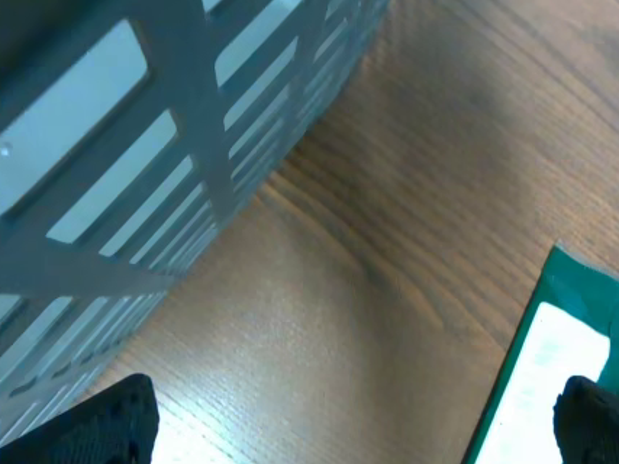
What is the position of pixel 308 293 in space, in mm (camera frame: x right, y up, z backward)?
(0, -37, -285)

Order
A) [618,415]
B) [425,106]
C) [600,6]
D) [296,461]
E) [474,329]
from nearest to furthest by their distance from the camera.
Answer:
1. [618,415]
2. [296,461]
3. [474,329]
4. [425,106]
5. [600,6]

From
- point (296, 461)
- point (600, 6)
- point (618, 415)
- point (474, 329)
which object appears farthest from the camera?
point (600, 6)

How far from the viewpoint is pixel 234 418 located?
270 millimetres

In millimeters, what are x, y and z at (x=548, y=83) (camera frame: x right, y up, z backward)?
(173, 108, -326)

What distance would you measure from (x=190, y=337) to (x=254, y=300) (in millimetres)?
41

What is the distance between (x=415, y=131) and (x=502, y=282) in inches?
4.52

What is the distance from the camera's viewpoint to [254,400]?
272 millimetres

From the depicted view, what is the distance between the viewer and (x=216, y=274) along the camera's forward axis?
28.4 cm

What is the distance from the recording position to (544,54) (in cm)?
33.0

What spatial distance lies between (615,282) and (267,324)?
0.233 meters

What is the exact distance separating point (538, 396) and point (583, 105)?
20.9 cm

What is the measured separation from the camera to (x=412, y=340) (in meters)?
0.285

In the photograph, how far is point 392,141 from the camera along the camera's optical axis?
308mm

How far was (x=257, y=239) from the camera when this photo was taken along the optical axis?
28.9cm

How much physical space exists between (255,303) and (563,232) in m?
0.209

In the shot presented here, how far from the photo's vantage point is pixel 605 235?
0.307m

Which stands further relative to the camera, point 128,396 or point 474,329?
point 474,329

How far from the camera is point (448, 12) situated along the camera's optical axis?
1.083 ft

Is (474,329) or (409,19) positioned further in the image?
(409,19)

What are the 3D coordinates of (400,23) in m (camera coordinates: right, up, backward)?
(0.064, 0.145, -0.325)

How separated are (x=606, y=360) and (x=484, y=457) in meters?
0.101

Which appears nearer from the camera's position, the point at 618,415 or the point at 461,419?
the point at 618,415
